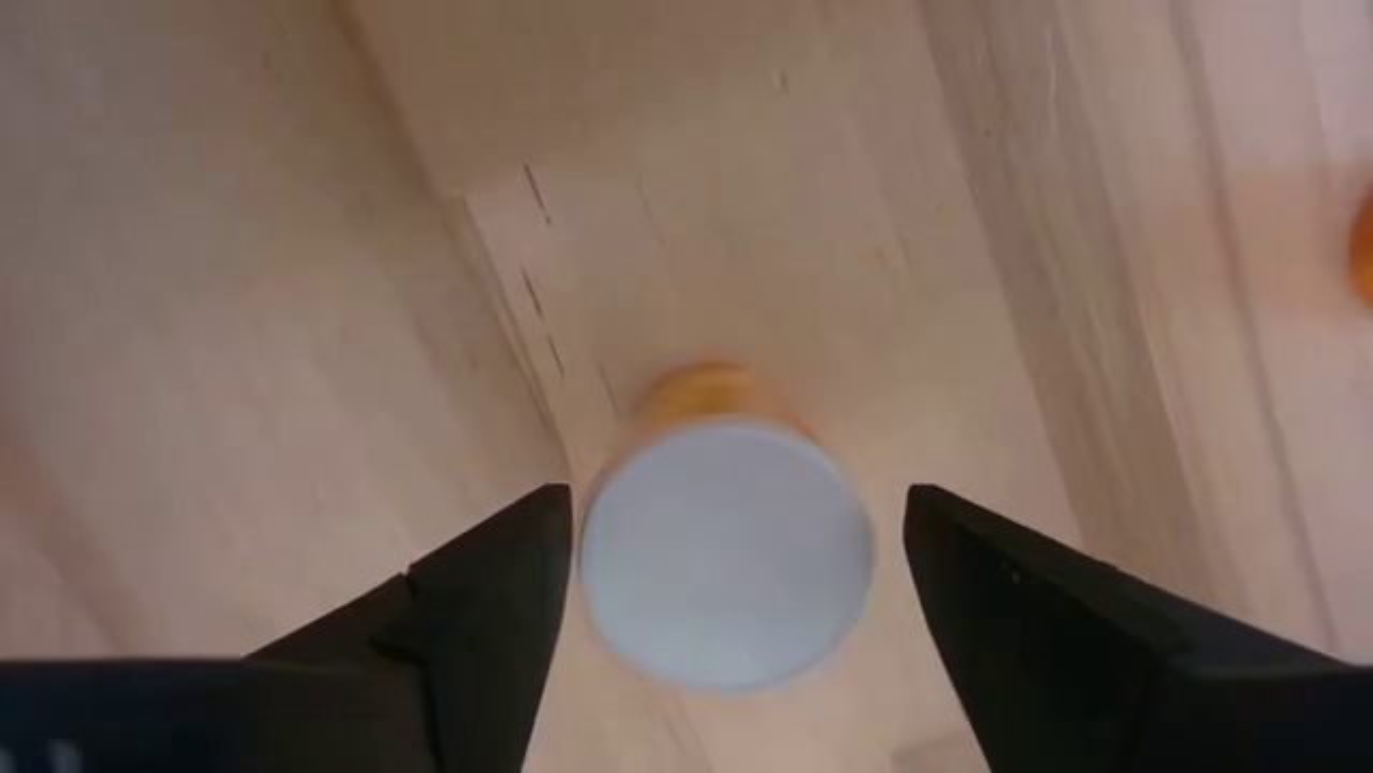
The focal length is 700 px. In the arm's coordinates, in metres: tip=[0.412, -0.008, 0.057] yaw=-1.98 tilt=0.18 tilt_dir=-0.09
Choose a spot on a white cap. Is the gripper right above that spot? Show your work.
White cap: at (726, 537)
Spot straight below the gripper: (747, 510)
Gap right in the picture ≈ -0.003 m
Gap up in the picture ≈ -0.003 m
Picture right, in the arm's axes = (cos(yaw), sin(yaw)) = (cos(-1.98), sin(-1.98)) = (-0.398, -0.917)
Picture up, in the arm's axes = (-sin(yaw), cos(yaw)) = (0.917, -0.398)
Move = gap right × picture right + gap up × picture up = -0.003 × (-0.398, -0.917) + (-0.003) × (0.917, -0.398) = (-0.002, 0.004) m
Target = tip + move = (0.412, -0.008) + (-0.002, 0.004) = (0.410, -0.004) m
Distance to move = √((-0.002)² + 0.004²) = 0.004 m
Lined up (within 0.02 m)? 0.004 < 0.02, so yes
